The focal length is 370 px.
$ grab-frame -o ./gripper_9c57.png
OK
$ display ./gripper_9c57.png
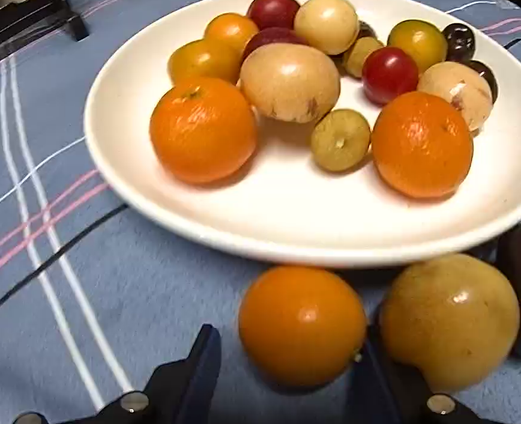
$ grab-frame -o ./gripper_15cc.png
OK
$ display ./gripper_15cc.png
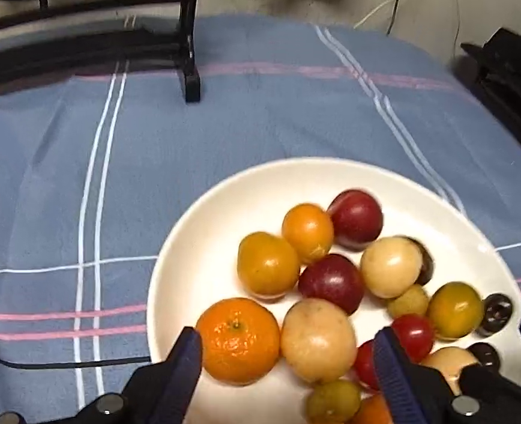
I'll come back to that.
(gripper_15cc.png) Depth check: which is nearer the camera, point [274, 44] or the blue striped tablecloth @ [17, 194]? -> The blue striped tablecloth @ [17, 194]
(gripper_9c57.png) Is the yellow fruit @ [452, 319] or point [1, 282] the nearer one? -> The yellow fruit @ [452, 319]
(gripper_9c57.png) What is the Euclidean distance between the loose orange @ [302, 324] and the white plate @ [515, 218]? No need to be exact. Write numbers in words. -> Eight centimetres
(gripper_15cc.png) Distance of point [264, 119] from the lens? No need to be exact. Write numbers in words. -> Thirty-seven centimetres
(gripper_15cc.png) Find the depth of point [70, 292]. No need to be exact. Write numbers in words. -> Twenty-two centimetres
